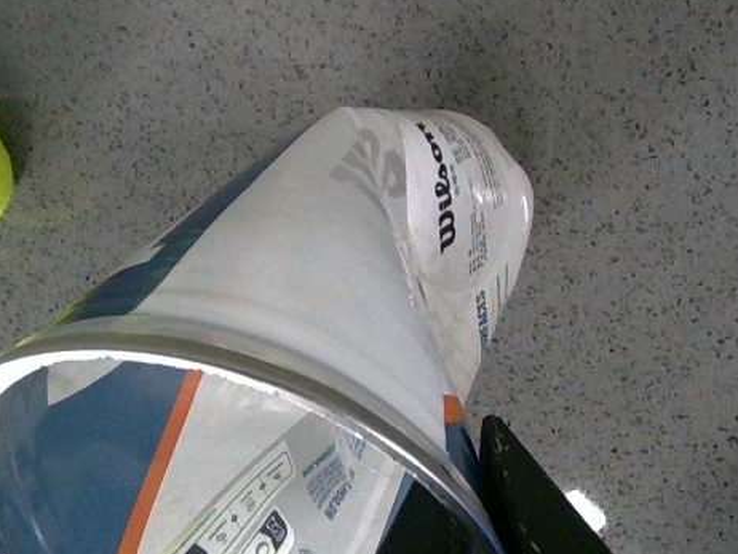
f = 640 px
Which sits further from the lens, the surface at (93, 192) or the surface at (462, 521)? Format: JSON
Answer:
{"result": "surface at (93, 192)"}
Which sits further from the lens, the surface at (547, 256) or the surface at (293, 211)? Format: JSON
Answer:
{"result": "surface at (547, 256)"}
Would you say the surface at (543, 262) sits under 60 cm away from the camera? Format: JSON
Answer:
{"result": true}
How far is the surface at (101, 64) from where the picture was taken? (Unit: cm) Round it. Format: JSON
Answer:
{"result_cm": 29}
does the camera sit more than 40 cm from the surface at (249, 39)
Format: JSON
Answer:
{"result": false}
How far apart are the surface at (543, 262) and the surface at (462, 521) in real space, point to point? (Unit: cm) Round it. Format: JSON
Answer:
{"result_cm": 21}
